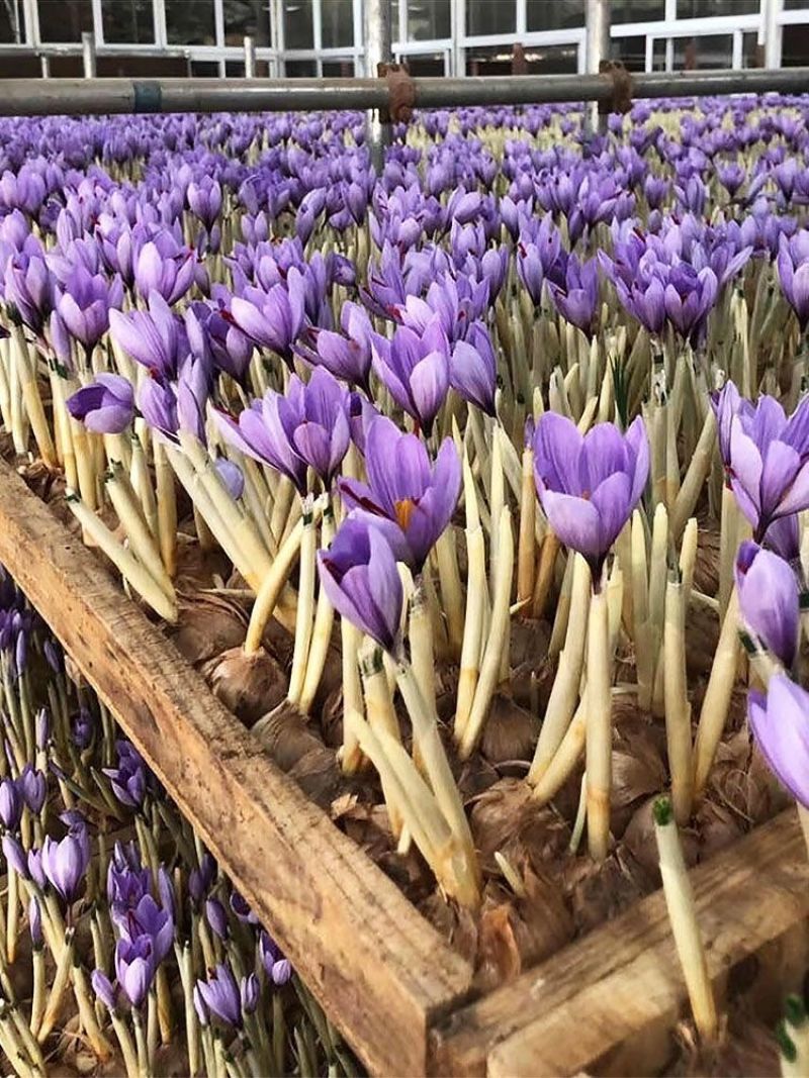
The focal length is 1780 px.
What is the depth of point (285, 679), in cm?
58.2
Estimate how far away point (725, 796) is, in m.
0.495
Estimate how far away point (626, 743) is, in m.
0.513
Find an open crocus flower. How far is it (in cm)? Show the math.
Location: (588, 481)
Opposite edges: (572, 422), (597, 586)
Size in the image = √((597 − 572)² + (586 − 422)²) = 166 px
Actual size ≈ 4.3 cm
Distance from the camera = focal length × actual size / size in the image = 1780 × 4.3 / 166 = 46.1 cm
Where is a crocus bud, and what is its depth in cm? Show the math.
Location: (770, 599)
Opposite edges: (748, 541), (790, 668)
Size in the image = √((790 − 748)² + (668 − 541)²) = 134 px
Actual size ≈ 3.2 cm
Distance from the camera = focal length × actual size / size in the image = 1780 × 3.2 / 134 = 42.5 cm
